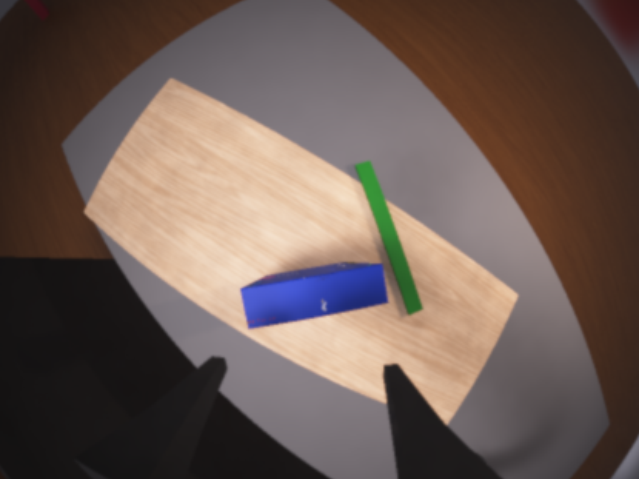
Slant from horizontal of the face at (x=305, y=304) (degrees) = 0 degrees
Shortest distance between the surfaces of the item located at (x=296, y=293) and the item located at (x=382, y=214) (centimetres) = 5.6 cm
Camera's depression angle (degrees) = 84 degrees
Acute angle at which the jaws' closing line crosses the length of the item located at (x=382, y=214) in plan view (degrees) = 69 degrees
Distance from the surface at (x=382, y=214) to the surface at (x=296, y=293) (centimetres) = 20.7 cm
